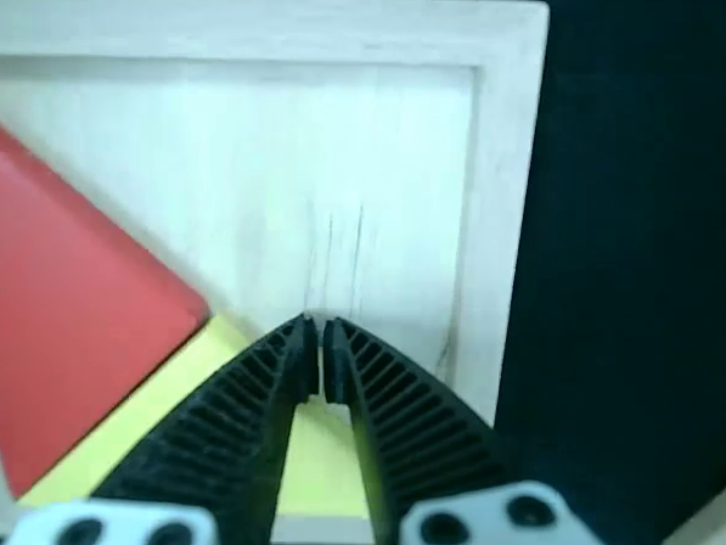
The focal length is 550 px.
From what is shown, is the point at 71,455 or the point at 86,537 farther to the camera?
the point at 71,455

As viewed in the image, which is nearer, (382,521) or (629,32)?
(382,521)

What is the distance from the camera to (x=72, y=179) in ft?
0.38

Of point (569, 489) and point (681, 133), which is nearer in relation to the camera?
point (681, 133)

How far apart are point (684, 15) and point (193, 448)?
117 mm

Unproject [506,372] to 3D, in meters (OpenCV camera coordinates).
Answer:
(0.034, 0.024, 0.132)

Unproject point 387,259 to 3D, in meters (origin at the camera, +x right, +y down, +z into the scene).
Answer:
(0.005, -0.003, 0.122)

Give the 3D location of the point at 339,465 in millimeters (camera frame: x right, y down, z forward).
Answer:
(-6, 48, 139)

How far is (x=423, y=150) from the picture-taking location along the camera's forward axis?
11.2 centimetres

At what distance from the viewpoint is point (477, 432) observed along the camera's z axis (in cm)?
9.3

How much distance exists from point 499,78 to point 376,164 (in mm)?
29

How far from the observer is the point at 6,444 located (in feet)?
0.44

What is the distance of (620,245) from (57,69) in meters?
0.12

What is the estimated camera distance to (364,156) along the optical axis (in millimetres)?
113

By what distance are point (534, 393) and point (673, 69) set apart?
7.6 centimetres

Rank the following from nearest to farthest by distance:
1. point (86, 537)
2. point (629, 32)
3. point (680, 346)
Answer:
point (86, 537)
point (629, 32)
point (680, 346)

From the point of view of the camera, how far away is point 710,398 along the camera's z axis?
13.6 centimetres

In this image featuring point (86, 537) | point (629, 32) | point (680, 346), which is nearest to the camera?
point (86, 537)

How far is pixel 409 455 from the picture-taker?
89 millimetres

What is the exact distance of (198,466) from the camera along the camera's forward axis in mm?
86

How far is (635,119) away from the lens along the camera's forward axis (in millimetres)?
110
